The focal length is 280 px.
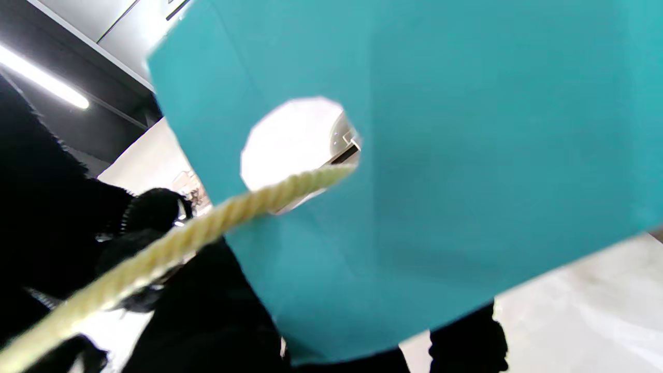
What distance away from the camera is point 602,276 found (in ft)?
1.152

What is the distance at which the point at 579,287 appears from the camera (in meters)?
0.357

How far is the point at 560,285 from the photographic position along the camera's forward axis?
366mm

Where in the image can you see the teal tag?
(440, 207)

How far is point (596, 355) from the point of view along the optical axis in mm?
326

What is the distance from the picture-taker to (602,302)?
1.124 feet

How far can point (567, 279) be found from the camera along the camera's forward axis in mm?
365

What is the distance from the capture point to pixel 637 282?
1.098 feet

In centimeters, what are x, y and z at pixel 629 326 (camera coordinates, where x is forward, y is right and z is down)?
(32.4, 36.2, 14.6)

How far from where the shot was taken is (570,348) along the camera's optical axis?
338mm

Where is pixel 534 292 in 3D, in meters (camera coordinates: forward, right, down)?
(0.375, 0.286, 0.123)
